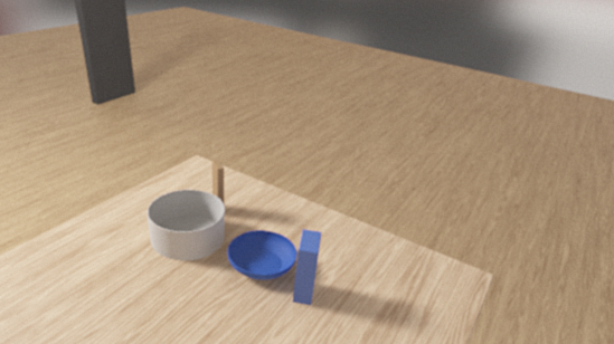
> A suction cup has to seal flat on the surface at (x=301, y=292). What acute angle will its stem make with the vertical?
90°
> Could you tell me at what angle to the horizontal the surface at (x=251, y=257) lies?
2°
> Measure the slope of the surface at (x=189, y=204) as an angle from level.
89°
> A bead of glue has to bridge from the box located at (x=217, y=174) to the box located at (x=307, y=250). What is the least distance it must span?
0.19 metres
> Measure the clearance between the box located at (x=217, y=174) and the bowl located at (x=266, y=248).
0.09 metres
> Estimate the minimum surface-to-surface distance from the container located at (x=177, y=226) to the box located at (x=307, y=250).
0.13 metres
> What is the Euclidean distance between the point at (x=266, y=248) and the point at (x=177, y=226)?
0.15 metres
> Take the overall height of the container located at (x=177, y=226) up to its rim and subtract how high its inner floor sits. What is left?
0.05 metres
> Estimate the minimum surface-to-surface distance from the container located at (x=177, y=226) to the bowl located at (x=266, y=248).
0.02 metres
